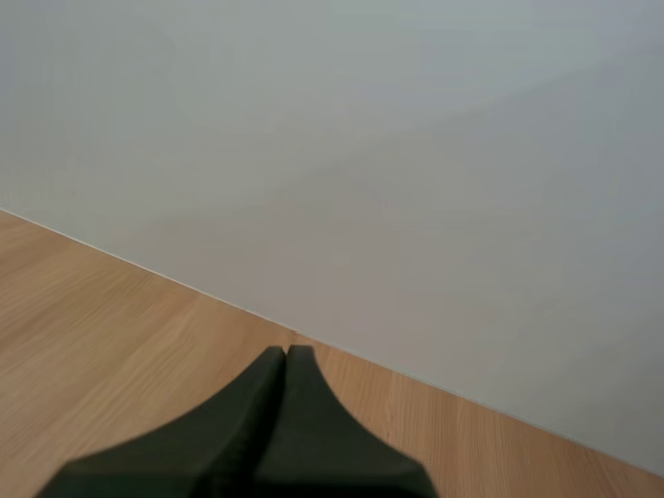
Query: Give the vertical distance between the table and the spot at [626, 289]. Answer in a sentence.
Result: It's 0.201 m up.
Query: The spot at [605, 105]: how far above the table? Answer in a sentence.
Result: Its height is 0.345 m.
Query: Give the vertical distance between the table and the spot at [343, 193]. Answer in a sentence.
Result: It's 0.196 m up.
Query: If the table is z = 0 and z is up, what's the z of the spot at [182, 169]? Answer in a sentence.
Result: Its height is 0.157 m.
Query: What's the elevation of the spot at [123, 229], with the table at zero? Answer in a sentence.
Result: Its height is 0.046 m.
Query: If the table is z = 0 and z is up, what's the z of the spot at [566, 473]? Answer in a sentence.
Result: Its height is 0.000 m.
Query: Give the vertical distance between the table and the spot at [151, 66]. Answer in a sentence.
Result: It's 0.258 m up.
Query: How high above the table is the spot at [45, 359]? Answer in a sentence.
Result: It's 0.000 m up.
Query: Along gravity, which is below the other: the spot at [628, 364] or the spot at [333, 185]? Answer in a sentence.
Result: It's the spot at [628, 364].
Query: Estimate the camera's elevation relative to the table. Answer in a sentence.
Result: It's 0.342 m up.
